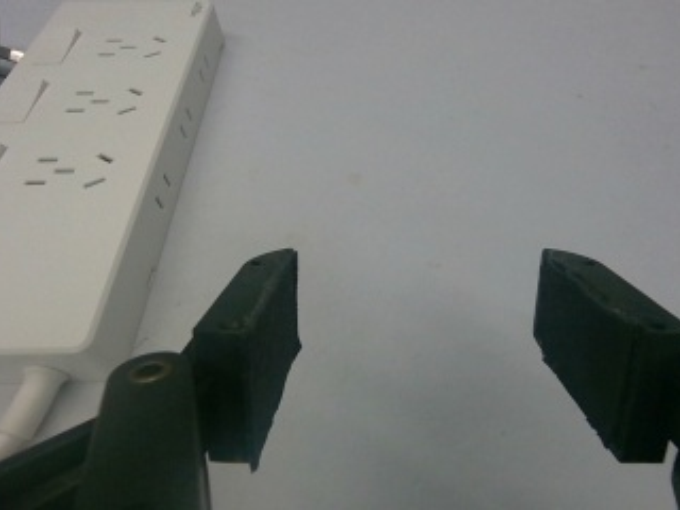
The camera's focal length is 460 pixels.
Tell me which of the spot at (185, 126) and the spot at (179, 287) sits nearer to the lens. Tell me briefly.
The spot at (179, 287) is closer to the camera.
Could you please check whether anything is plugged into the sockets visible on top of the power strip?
No, the sockets visible on top of it are empty.
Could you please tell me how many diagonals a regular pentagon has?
A regular pentagon has five diagonals.
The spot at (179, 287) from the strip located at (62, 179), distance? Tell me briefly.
~6.2 centimeters
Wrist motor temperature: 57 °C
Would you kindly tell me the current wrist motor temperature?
The wrist motor temperature is 57 °C.
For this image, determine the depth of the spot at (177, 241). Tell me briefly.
Depth: 20.1 centimeters.
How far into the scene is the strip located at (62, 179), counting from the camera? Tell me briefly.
Its depth is about 18.9 centimeters.
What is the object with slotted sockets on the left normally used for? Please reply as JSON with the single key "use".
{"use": "supplying mains electricity to several devices at once"}
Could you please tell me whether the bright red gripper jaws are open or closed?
Open, but they're black, not red.
